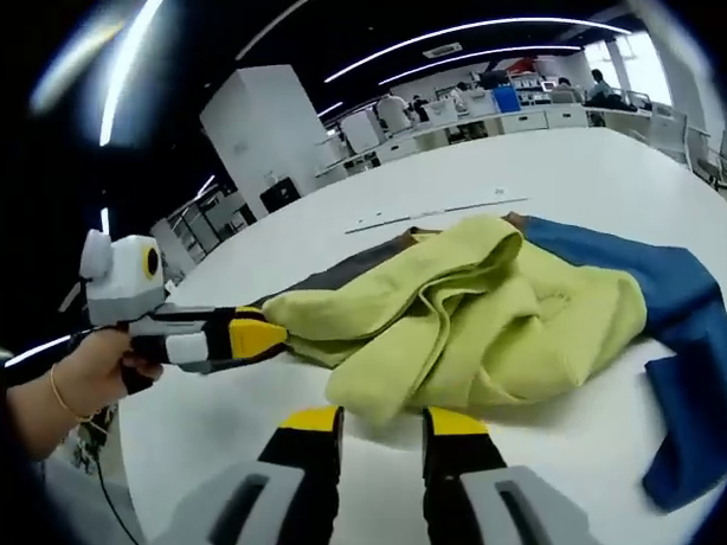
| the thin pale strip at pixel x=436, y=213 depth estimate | 0.326 meters. |
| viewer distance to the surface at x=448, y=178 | 0.435 meters. |
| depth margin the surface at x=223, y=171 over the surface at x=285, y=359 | 2.873 meters. |
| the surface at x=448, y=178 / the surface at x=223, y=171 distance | 3.741 meters. |
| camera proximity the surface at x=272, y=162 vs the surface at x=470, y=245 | The surface at x=470, y=245. |
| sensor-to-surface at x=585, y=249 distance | 0.142 meters. |
